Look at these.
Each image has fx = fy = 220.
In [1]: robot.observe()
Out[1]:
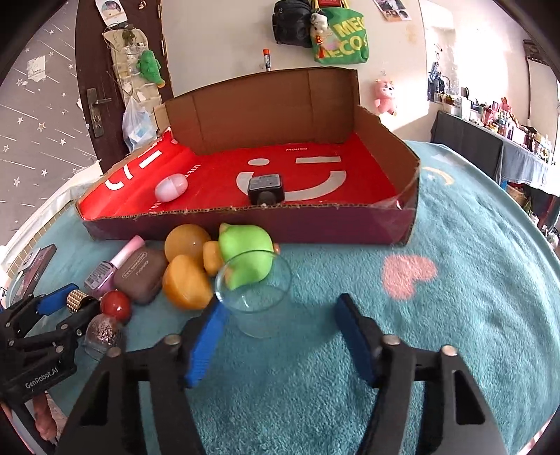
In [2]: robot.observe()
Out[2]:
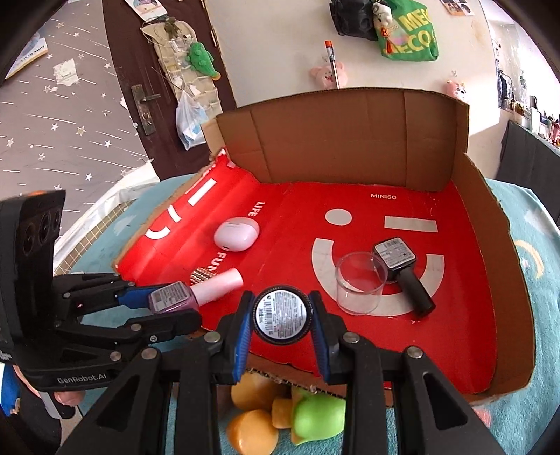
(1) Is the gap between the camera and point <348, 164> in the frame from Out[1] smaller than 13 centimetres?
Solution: no
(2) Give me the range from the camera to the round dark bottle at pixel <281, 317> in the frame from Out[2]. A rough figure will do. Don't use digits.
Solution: ten centimetres
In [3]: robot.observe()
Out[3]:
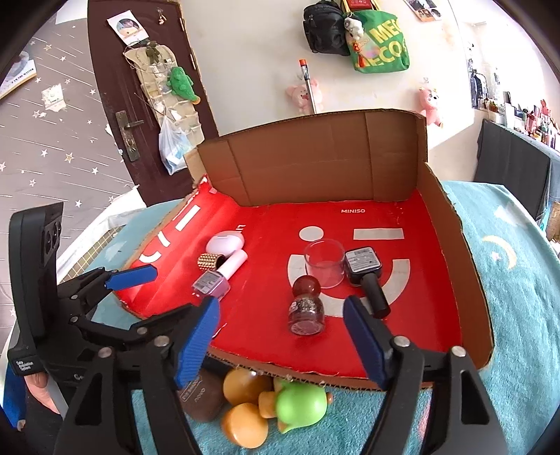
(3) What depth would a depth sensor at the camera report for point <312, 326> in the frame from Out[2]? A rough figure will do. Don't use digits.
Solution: nine centimetres
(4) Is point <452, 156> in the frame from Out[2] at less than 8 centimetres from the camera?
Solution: no
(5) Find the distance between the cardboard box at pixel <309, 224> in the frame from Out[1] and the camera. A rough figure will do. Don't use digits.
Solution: fourteen centimetres
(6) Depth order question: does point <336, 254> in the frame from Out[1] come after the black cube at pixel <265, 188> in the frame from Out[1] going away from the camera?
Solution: no
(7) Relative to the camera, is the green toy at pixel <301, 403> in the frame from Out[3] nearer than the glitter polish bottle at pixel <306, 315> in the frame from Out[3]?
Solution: yes
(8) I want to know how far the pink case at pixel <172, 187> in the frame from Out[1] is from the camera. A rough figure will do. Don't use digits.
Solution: twenty-three centimetres
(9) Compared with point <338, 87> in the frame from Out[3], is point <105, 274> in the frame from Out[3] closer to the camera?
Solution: yes
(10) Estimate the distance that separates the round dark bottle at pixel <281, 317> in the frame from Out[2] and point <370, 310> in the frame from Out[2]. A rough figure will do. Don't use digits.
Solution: nine centimetres
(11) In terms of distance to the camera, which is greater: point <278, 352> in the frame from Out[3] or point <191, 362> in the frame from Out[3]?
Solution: point <278, 352> in the frame from Out[3]
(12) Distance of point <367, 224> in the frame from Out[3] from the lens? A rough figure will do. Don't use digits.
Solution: twenty-seven centimetres
